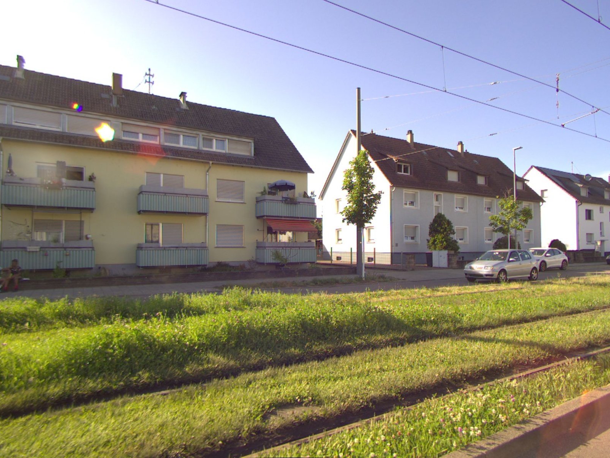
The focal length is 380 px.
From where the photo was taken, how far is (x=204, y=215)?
22668mm

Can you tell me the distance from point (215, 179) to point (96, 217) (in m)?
6.99

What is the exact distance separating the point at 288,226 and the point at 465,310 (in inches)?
665

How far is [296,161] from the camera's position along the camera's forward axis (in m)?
26.5

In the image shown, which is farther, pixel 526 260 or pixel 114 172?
pixel 114 172

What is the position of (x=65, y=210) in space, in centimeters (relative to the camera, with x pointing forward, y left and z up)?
(1878, 1220, 90)

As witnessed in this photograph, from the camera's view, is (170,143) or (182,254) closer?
(182,254)

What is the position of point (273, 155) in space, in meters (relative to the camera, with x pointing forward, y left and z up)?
(25.75, 2.18, 4.85)

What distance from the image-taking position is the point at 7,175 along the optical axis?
1649 cm

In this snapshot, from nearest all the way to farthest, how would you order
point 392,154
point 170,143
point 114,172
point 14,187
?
point 14,187
point 114,172
point 170,143
point 392,154

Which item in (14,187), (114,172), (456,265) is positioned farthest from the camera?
(456,265)

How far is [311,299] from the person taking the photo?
928 centimetres

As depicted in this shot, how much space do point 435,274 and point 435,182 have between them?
1663 centimetres

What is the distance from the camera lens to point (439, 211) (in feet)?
97.4

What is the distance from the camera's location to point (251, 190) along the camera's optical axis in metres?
24.4

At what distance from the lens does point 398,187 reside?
103ft

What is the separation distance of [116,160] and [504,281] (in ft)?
63.5

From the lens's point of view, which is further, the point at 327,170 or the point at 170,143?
the point at 327,170

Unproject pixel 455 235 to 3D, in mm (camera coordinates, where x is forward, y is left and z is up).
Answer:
(35491, -13990, -576)

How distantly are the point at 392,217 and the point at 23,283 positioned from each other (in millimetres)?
24907

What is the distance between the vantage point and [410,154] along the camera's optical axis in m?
36.2

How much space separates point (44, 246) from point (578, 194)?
2183 inches

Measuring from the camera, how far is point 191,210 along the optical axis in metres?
20.9
